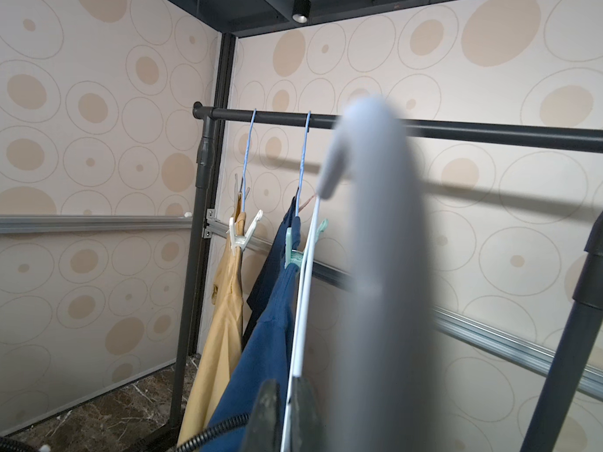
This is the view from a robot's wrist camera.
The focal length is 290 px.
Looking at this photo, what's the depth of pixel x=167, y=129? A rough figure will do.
77 centimeters
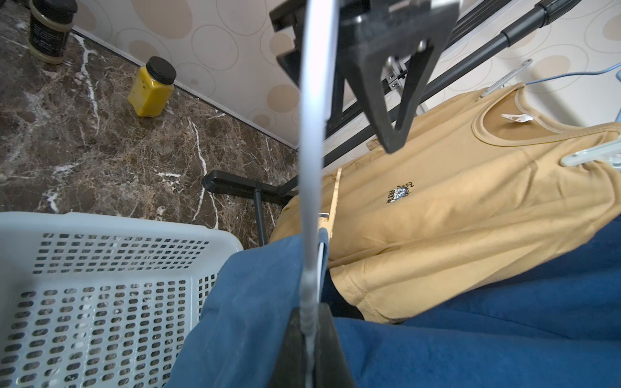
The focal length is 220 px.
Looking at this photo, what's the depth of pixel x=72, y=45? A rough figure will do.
38 centimeters
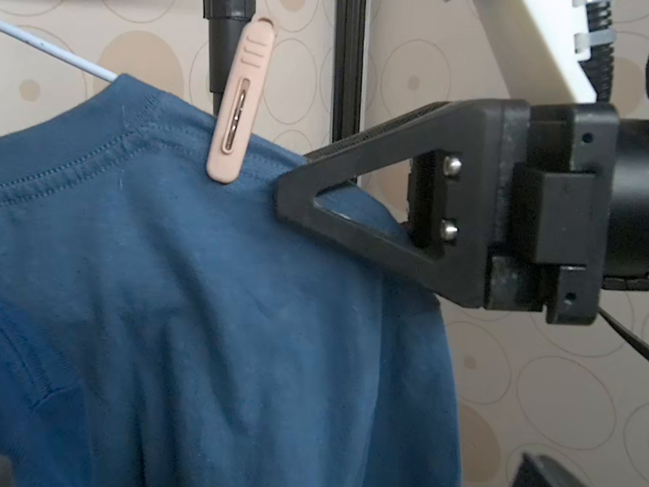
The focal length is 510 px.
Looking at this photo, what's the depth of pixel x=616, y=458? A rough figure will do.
63 centimeters
